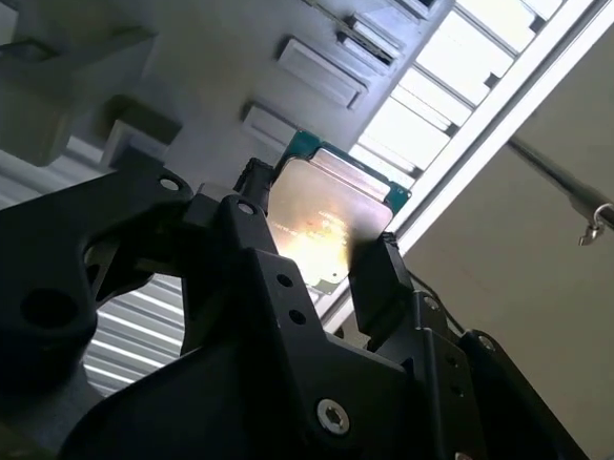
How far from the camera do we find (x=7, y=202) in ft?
1.029

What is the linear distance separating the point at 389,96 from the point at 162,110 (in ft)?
0.497

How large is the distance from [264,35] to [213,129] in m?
0.070

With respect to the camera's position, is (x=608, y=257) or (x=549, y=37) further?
(x=608, y=257)

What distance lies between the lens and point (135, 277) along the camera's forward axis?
9.7 centimetres

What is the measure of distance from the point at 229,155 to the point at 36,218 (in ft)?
0.741

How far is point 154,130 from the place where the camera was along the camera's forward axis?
255 mm

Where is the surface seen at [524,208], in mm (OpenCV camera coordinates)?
(671, -67, 1279)

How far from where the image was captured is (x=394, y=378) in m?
0.084

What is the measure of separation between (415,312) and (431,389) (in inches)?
1.29

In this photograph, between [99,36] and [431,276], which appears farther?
[431,276]

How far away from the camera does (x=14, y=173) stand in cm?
30.2

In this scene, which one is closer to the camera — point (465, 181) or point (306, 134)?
point (306, 134)

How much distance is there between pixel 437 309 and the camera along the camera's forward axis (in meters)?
0.118

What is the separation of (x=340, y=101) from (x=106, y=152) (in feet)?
0.489

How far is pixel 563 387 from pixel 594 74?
1358mm

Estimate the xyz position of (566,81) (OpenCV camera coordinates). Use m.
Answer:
(0.679, -0.390, 1.079)

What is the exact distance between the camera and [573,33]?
0.263 meters

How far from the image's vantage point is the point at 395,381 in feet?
0.274

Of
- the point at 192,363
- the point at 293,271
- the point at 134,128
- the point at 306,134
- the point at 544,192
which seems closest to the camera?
the point at 192,363

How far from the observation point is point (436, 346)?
0.092m

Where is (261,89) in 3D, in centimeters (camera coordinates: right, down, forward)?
(-3.0, -9.1, 27.0)

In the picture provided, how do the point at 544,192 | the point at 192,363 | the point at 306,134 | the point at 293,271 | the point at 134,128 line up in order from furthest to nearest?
the point at 544,192
the point at 134,128
the point at 306,134
the point at 293,271
the point at 192,363
